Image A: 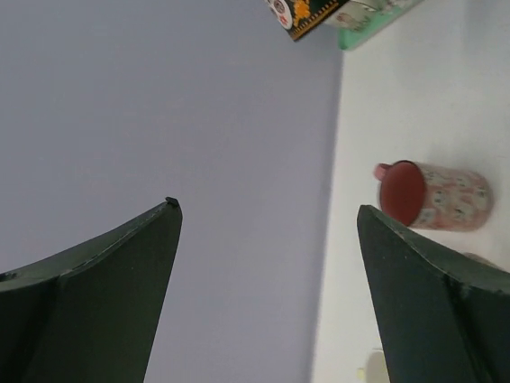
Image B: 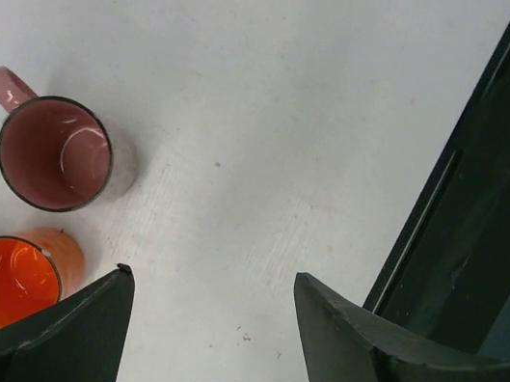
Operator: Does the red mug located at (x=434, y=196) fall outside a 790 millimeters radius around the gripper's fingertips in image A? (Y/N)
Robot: N.
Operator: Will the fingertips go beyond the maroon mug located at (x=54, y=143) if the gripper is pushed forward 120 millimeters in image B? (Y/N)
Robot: N.
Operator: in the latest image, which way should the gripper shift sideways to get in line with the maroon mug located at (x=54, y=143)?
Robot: Left.
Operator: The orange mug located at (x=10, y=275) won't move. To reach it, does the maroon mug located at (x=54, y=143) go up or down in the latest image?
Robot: Down.
